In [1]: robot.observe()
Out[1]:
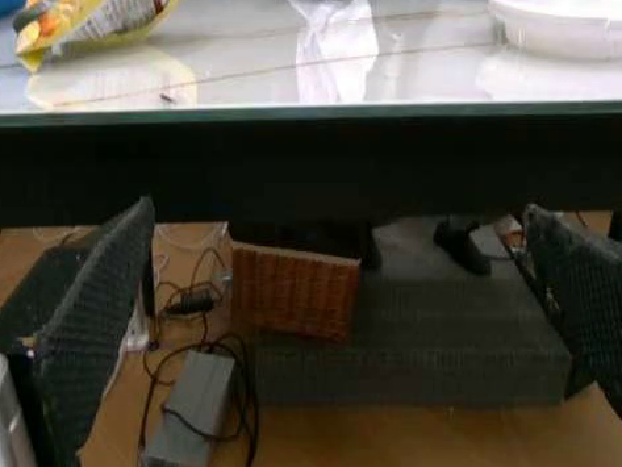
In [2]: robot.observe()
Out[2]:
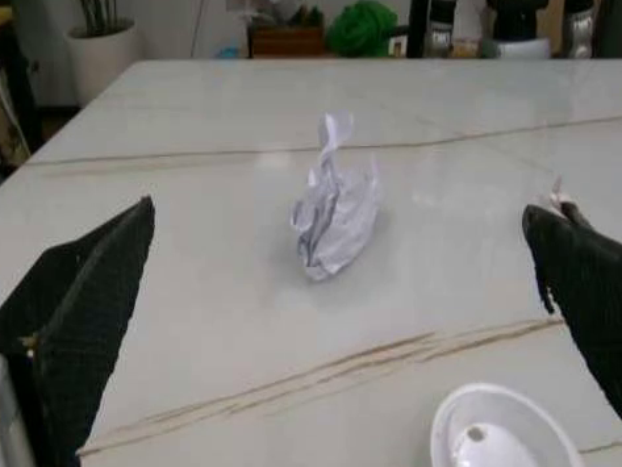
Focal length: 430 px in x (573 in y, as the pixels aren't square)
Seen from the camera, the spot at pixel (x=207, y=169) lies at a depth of 577 mm.
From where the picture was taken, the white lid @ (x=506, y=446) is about 304 mm away.
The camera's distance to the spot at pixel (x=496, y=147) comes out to 604 mm.
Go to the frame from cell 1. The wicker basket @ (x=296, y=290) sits 1017 mm from the camera.
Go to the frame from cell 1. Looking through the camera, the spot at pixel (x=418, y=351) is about 1055 mm away.
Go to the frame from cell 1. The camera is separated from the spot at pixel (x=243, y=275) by 1006 mm.
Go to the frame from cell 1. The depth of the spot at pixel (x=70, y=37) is 211 mm.
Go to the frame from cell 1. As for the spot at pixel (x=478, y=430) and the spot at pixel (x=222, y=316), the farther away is the spot at pixel (x=222, y=316).
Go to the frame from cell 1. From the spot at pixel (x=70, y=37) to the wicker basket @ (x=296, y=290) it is 830 mm.
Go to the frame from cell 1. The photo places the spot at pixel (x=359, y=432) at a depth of 1032 mm.
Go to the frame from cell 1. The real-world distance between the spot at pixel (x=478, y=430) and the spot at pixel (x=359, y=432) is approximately 283 mm.
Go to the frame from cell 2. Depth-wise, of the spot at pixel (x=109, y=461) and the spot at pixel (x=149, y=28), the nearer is the spot at pixel (x=109, y=461).
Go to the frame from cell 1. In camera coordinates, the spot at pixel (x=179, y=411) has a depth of 1002 mm.
